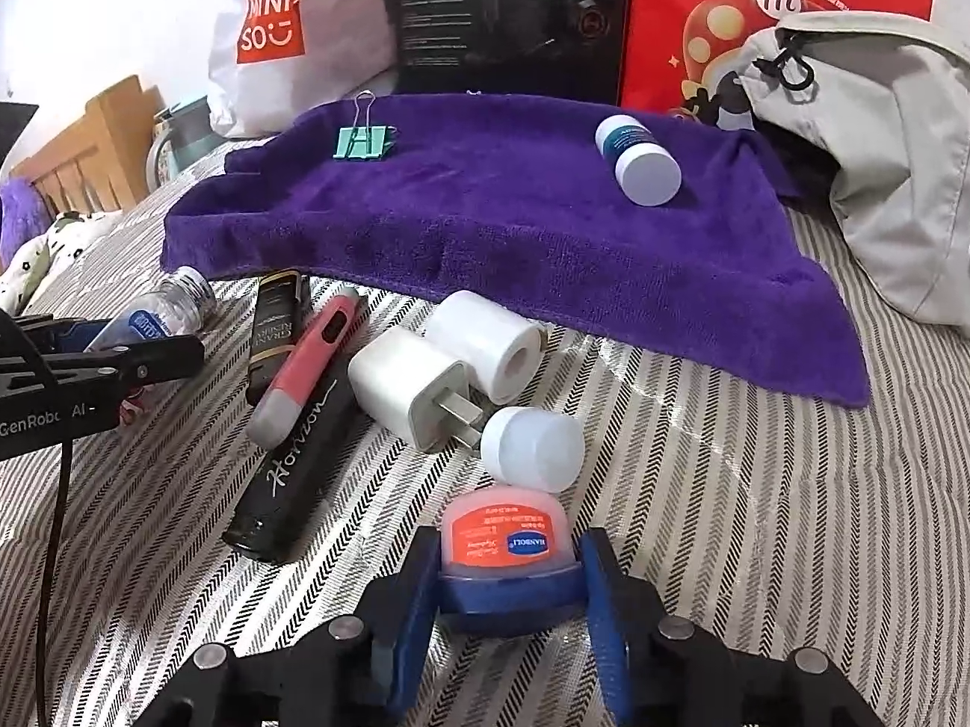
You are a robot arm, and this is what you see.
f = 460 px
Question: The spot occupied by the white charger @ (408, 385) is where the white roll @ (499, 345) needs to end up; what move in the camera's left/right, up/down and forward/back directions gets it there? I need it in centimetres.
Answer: Left 2.6 centimetres, then down 1.3 centimetres, then back 0.8 centimetres

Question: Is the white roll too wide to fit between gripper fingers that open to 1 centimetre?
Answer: Yes

